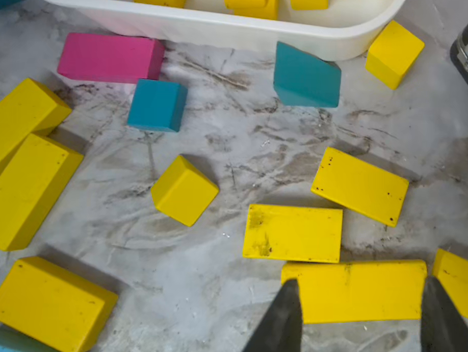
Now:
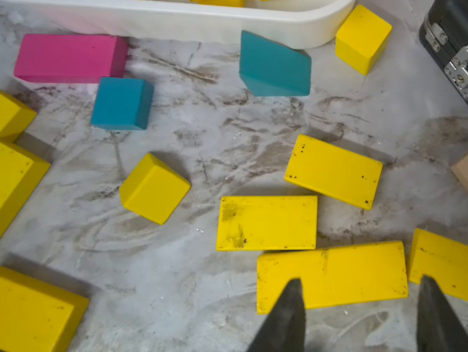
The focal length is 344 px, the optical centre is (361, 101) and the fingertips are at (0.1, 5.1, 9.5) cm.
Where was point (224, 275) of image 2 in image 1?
[247, 281]
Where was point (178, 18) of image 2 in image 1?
[216, 28]
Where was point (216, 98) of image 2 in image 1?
[247, 105]
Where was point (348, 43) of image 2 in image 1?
[379, 58]
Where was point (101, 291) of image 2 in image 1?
[129, 288]
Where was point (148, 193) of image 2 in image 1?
[179, 196]
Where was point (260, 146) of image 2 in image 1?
[287, 156]
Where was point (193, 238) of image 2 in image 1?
[220, 242]
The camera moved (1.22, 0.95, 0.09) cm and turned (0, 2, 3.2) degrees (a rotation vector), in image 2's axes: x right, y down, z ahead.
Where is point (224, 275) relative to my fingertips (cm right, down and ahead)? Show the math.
Match in image 1: (247, 281)
Lens distortion: small
Corrected for the turn = (247, 281) rotated by (0, -2, -3.2) degrees = (244, 290)
Parallax in x = 244 − 224 = 20 px
Pixels from centre = 244 − 361 = -117 px
Depth = (focal length × move right − pixels from centre × move ahead) / parallax = (344 × 1.22 − (-117) × 0.09) / 20 = (419.68 − (-10.53)) / 20 = 430.21 / 20 = 21.5 cm
Right of the camera ≈ -8.6 cm
Down from the camera ≈ 10.1 cm
Offset = (right, down, depth) − fingertips = (-8.6, 10.1, 21.5) − (0.1, 5.1, 9.5) = (-8.7, 5.0, 12.0) cm
If I closed now, would that point be between the fingertips? no
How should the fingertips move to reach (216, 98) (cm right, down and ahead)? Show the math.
Match in image 1: (247, 105)
Lens distortion: small
Corrected for the turn = (247, 105) rotated by (0, -2, -3.2) degrees = (234, 112)
Parallax in x = 234 − 216 = 18 px
Pixels from centre = 234 − 361 = -127 px
Depth = (focal length × move right − pixels from centre × move ahead) / parallax = (344 × 1.22 − (-127) × 0.09) / 18 = (419.68 − (-11.43)) / 18 = 431.11 / 18 = 24.0 cm
Right of the camera = (x − centre x) × depth / focal length = (216 − 361) × 24.0 / 344 = -10.1 cm
Down from the camera = (y − centre y) × depth / focal length = (98 − 101) × 24.0 / 344 = -0.2 cm
Offset = (right, down, depth) − fingertips = (-10.1, -0.2, 24.0) − (0.1, 5.1, 9.5) = (-10.2, -5.3, 14.5) cm
If I closed now, would that point be between the fingertips? no
